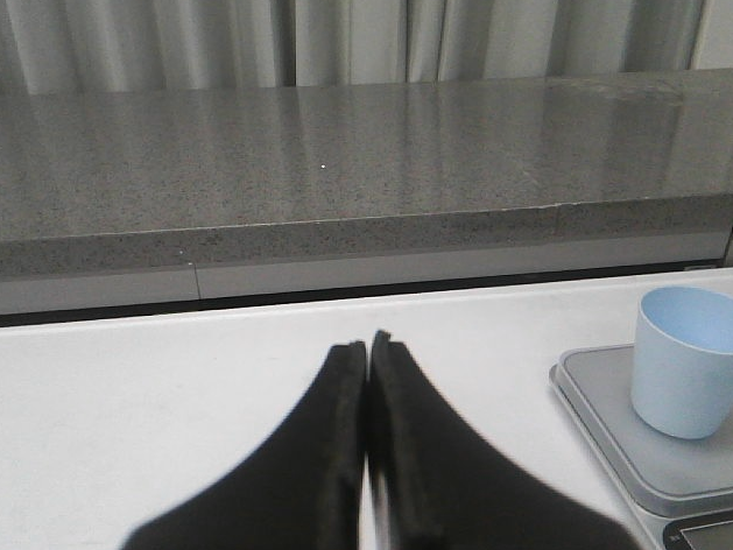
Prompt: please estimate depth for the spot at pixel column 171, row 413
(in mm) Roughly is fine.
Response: 473

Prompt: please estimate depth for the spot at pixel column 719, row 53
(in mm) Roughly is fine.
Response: 1145

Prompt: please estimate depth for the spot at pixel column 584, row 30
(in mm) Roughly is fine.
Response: 1144

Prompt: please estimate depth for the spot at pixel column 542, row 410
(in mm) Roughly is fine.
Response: 470

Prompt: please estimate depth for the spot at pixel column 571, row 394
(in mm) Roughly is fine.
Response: 444

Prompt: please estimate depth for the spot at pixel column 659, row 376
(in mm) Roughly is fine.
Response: 373

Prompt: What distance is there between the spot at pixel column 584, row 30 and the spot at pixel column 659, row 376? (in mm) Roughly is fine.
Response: 986

